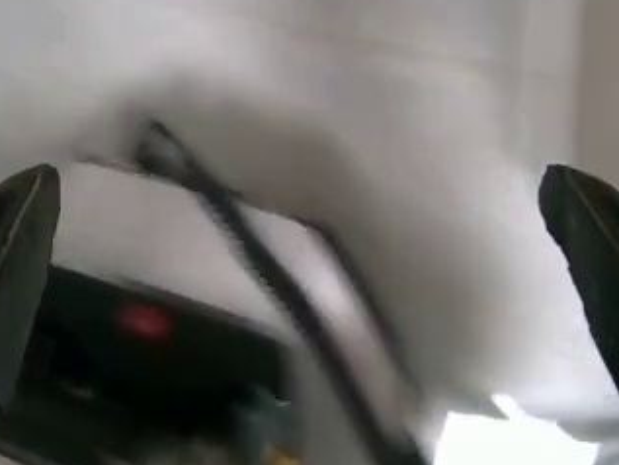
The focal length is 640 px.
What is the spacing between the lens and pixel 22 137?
0.84 m

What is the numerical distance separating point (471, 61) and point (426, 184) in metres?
0.14

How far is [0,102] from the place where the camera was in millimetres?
849

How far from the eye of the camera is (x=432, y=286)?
72.6 cm

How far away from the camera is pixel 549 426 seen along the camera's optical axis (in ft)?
2.32

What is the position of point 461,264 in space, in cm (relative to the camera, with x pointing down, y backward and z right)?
(3.4, -71.9, 16.5)

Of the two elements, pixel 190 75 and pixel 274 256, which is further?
pixel 190 75

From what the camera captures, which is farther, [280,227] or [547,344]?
[547,344]

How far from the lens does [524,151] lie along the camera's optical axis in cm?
70.3

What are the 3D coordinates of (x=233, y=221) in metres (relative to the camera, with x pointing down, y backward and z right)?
(-0.009, -0.512, -0.061)

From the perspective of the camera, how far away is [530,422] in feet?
2.34

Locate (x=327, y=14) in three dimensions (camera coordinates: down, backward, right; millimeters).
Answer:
(-257, -744, 20)

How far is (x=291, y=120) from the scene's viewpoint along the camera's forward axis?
756 mm

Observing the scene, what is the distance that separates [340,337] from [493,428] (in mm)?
298

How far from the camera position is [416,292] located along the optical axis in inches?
28.72

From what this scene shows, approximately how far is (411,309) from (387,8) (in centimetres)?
34.3

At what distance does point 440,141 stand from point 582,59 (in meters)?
0.17

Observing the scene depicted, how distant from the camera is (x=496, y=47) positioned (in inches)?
27.77

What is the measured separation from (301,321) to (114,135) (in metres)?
0.43

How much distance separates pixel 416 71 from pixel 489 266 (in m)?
0.23

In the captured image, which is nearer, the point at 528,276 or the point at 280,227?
the point at 280,227
